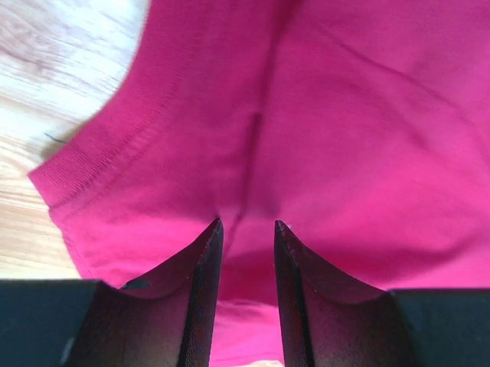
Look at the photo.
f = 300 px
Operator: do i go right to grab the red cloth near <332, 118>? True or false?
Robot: True.
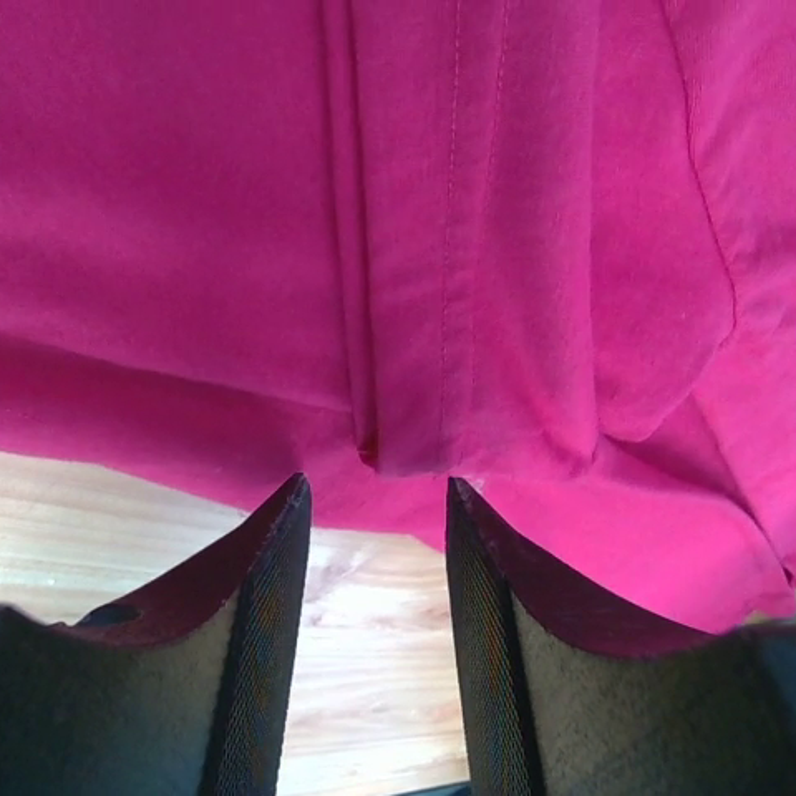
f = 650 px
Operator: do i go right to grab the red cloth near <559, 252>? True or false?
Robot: True.
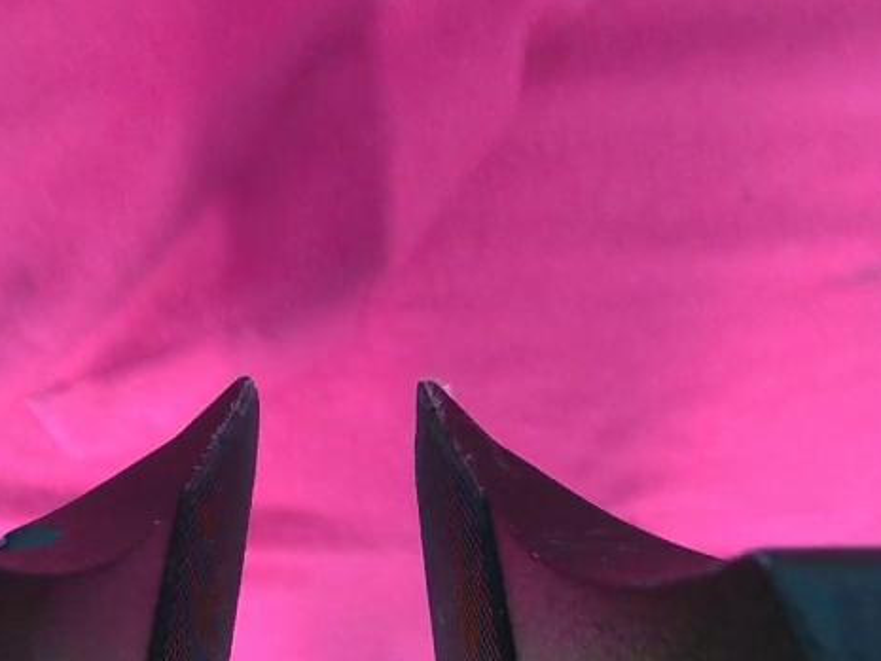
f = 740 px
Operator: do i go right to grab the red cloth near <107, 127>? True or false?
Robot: False.
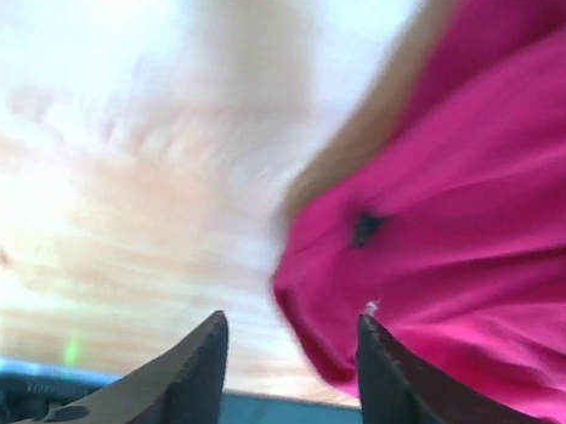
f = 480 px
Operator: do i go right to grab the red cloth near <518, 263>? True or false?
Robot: True.
